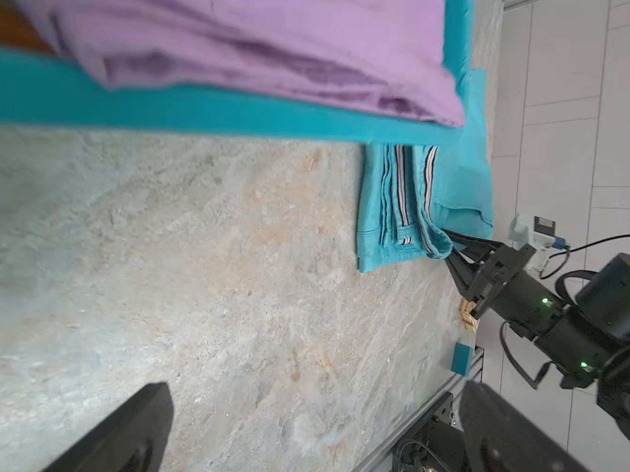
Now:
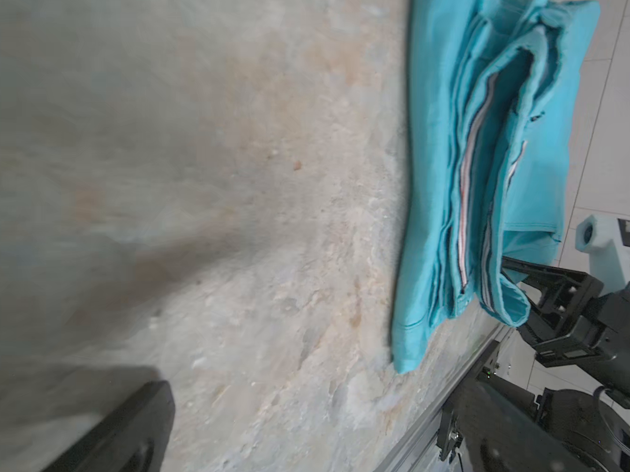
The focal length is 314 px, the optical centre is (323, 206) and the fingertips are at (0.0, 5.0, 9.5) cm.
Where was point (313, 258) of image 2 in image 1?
[261, 339]
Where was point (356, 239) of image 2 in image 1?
[290, 325]
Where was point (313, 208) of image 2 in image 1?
[260, 312]
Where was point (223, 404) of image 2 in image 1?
[210, 425]
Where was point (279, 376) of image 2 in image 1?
[243, 411]
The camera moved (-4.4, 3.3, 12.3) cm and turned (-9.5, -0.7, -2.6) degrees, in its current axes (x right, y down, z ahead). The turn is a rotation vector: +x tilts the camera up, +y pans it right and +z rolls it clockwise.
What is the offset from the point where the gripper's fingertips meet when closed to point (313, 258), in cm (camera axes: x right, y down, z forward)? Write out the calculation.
In image 1: (261, 339)
Lens distortion: small
Without the rotation = (261, 339) rotated by (9.5, 0.7, 2.6) degrees = (264, 278)
Disparity in x = 264 − 313 = -49 px
Pixels from centre = 264 − 323 = -59 px
Depth = (focal length × move right − pixels from centre × move ahead) ÷ disparity = (314 × (-4.4) − (-59) × 12.3) ÷ (-49) = (-1381.6 − (-725.7)) ÷ (-49) = -655.9 ÷ (-49) = 13.4 cm
Right of the camera = (x − centre x) × depth ÷ focal length = (313 − 323) × 13.4 ÷ 314 = -0.4 cm
Down from the camera = (y − centre y) × depth ÷ focal length = (258 − 206) × 13.4 ÷ 314 = 2.2 cm
From the fingertips = (right, down, depth) − fingertips = (-0.4, 2.2, 13.4) − (0.0, 5.0, 9.5) = (-0.4, -2.8, 3.9) cm
Between the fingers? no
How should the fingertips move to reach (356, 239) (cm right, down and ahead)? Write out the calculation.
In image 1: (290, 325)
Lens distortion: small
Without the rotation = (290, 325) rotated by (9.5, 0.7, 2.6) degrees = (291, 267)
Disparity in x = 291 − 356 = -65 px
Pixels from centre = 291 − 323 = -32 px
Depth = (focal length × move right − pixels from centre × move ahead) ÷ disparity = (314 × (-4.4) − (-32) × 12.3) ÷ (-65) = (-1381.6 − (-393.6)) ÷ (-65) = -988 ÷ (-65) = 15.2 cm
Right of the camera = (x − centre x) × depth ÷ focal length = (356 − 323) × 15.2 ÷ 314 = 1.6 cm
Down from the camera = (y − centre y) × depth ÷ focal length = (239 − 206) × 15.2 ÷ 314 = 1.6 cm
From the fingertips = (right, down, depth) − fingertips = (1.6, 1.6, 15.2) − (0.0, 5.0, 9.5) = (1.6, -3.4, 5.7) cm
Between the fingers? no
